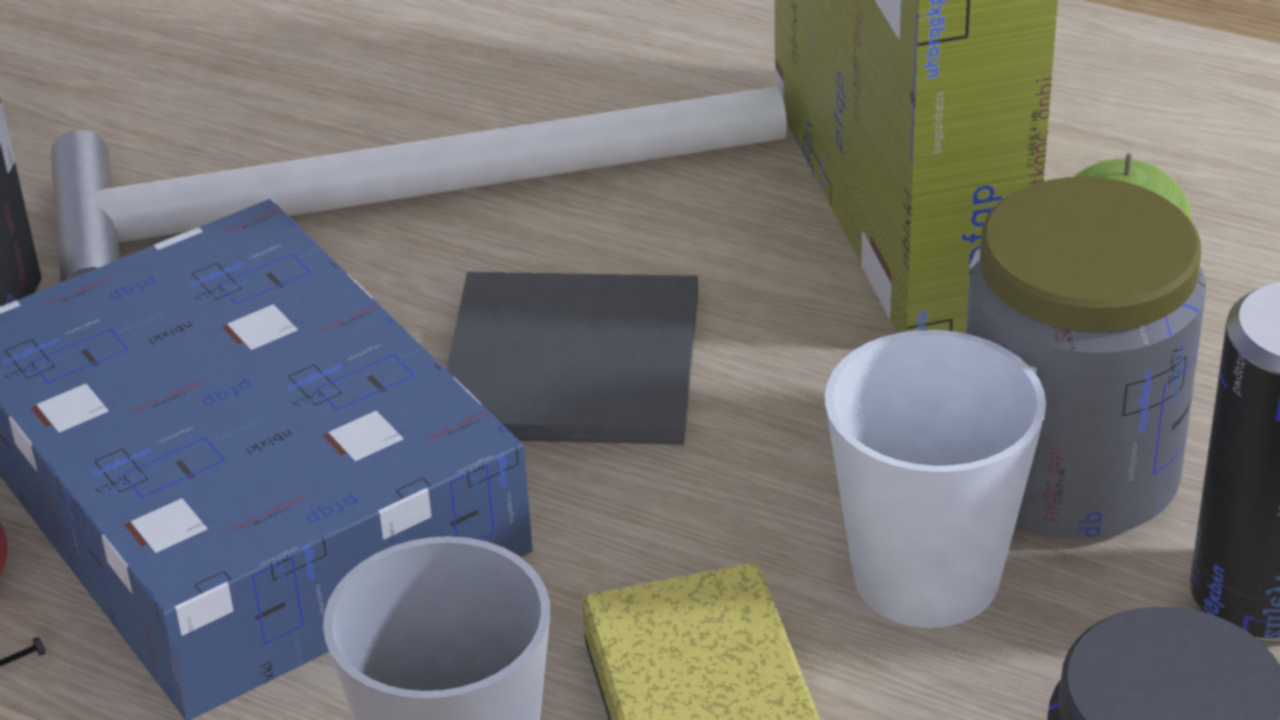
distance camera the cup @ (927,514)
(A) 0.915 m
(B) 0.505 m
(A)
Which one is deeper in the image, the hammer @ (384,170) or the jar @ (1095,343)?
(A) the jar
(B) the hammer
(B)
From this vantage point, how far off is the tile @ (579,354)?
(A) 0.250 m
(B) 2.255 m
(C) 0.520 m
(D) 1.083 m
(D)
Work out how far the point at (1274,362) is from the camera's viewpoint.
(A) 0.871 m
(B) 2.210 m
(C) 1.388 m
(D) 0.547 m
(A)
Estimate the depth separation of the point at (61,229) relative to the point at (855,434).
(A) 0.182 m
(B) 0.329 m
(A)
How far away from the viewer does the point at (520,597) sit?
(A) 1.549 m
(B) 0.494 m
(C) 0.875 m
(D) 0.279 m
(C)
